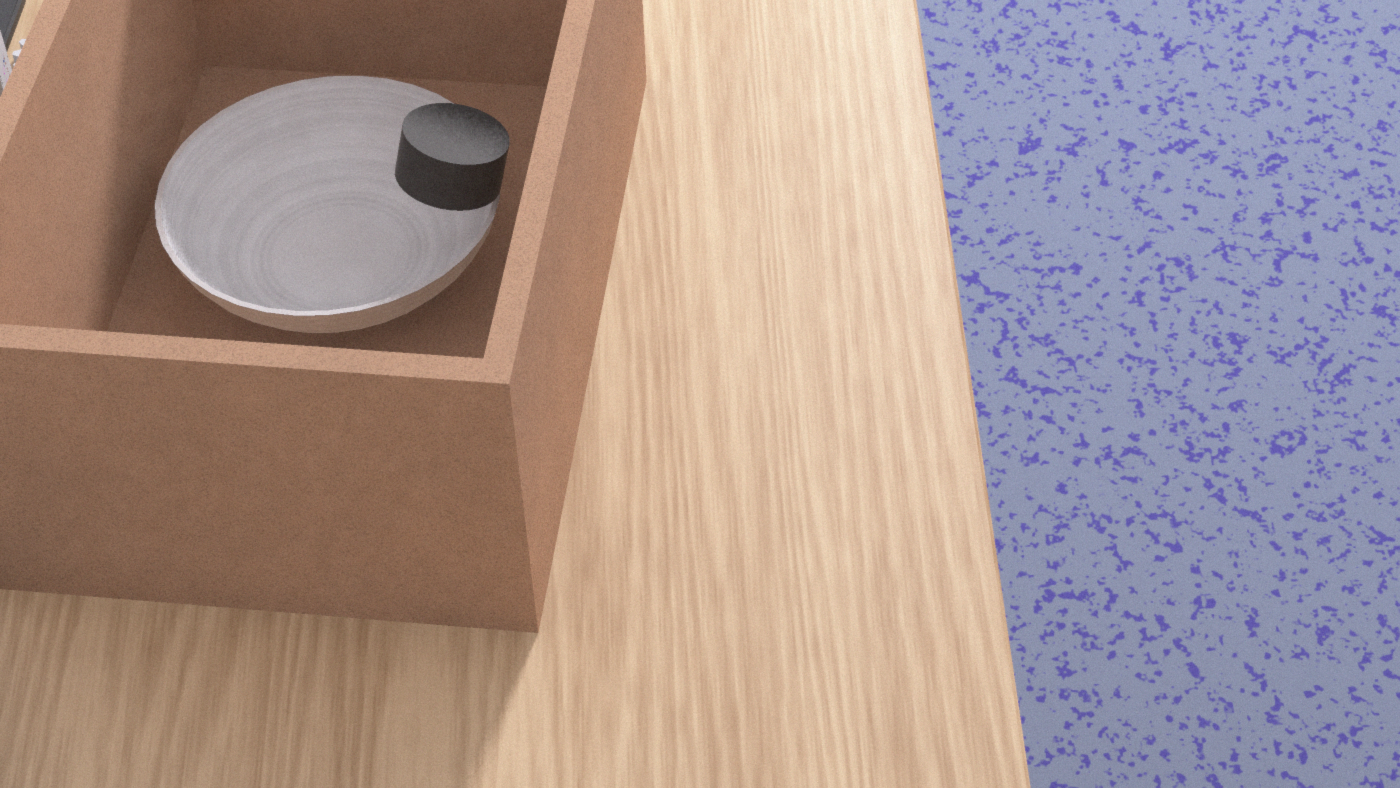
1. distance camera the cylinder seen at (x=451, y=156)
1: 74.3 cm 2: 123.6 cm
2
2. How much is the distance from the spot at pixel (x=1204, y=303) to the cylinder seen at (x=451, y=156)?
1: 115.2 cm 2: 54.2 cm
1
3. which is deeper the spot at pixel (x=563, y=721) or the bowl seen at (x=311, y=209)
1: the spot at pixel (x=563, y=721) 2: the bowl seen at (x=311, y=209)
2
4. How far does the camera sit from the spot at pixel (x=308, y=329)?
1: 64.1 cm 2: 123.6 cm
2
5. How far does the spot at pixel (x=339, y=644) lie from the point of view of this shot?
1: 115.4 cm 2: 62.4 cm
1
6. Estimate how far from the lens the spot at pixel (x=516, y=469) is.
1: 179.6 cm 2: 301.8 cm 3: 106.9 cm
3
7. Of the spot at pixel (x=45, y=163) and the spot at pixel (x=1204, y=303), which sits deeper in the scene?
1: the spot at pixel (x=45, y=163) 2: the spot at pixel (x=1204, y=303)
2
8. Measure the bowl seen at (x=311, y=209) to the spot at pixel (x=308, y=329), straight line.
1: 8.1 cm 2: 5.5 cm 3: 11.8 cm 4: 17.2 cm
3
